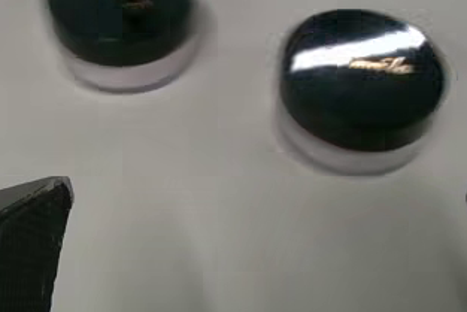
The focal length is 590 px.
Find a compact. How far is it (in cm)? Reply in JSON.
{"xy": [361, 85], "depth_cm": 18.2}
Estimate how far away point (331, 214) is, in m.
0.181
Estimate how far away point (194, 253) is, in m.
0.171
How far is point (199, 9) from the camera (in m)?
0.241
